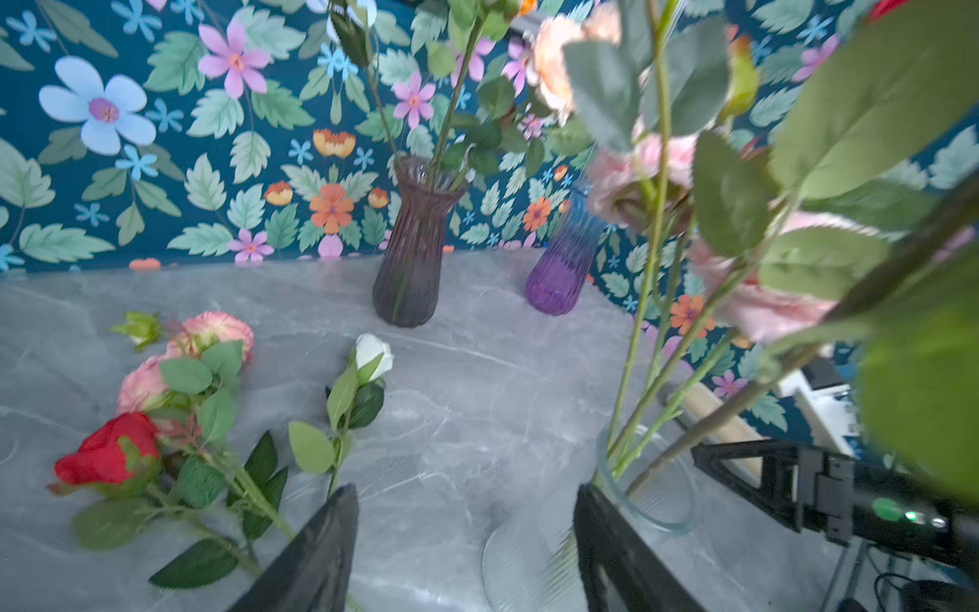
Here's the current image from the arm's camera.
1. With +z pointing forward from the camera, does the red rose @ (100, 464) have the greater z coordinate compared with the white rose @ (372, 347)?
no
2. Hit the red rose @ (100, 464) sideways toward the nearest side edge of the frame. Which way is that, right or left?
left
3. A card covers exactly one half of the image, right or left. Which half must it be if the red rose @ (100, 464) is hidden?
left
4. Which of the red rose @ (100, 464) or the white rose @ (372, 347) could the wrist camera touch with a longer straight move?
the white rose
